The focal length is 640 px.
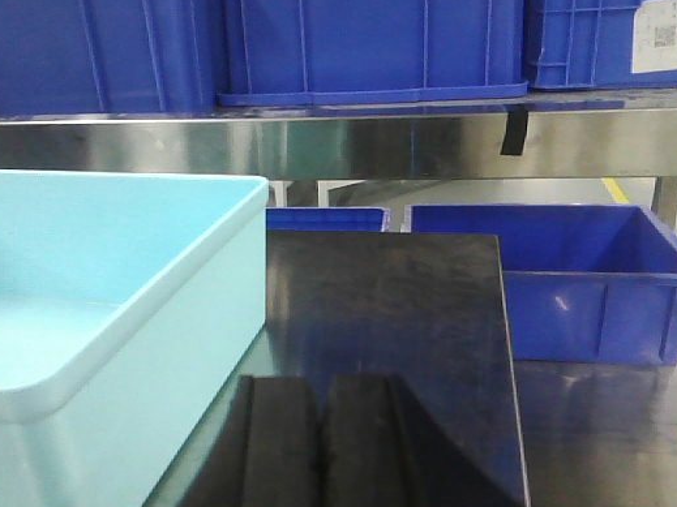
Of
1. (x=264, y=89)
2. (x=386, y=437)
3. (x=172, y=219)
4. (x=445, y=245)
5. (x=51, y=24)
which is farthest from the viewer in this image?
(x=264, y=89)

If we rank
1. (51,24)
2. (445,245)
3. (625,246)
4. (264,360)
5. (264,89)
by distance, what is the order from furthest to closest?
1. (625,246)
2. (264,89)
3. (51,24)
4. (445,245)
5. (264,360)

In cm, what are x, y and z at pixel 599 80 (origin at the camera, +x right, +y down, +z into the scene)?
(28.1, -18.7, 71.0)

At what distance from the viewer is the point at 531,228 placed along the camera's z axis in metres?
1.234

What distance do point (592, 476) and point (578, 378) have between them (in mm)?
229

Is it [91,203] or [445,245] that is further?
[445,245]

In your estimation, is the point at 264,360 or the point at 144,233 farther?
the point at 144,233

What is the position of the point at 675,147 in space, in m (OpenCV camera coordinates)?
(0.276, -0.087, 0.544)

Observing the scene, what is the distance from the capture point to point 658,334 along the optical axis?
105.7 centimetres

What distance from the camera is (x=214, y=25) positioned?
2.343ft

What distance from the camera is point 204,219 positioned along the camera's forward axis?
0.424 m

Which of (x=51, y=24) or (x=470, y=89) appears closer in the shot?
(x=51, y=24)

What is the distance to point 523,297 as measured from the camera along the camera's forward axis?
106.5cm

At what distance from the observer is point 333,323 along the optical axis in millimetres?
441

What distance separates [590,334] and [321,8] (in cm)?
69.2

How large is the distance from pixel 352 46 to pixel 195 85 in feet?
0.593

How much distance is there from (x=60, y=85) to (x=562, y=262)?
3.096 ft

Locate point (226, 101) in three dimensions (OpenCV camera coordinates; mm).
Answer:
(-131, -178, 747)

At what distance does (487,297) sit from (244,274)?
0.184 metres

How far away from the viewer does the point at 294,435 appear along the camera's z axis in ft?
0.312

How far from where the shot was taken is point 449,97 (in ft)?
2.373

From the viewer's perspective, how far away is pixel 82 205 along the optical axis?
439 mm

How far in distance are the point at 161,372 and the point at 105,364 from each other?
49mm
